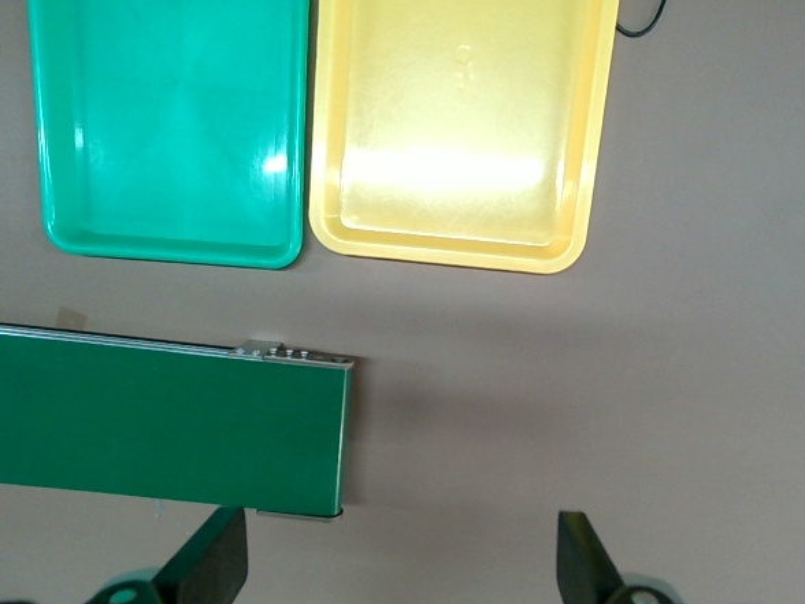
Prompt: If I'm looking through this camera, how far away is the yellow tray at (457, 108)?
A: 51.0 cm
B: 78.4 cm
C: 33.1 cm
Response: A

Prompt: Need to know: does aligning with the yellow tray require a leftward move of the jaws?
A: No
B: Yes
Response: A

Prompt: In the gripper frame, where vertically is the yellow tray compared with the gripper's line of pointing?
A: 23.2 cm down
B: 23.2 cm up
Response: B

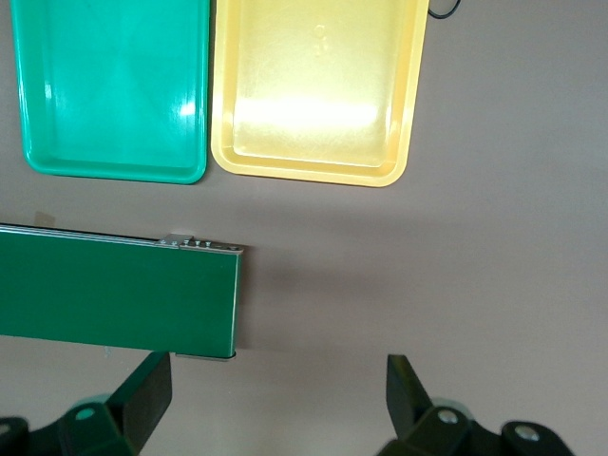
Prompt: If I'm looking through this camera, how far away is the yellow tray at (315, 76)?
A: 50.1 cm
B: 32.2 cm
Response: A

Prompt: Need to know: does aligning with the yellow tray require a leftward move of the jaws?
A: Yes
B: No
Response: B

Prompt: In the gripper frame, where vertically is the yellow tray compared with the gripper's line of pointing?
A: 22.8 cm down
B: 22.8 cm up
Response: B

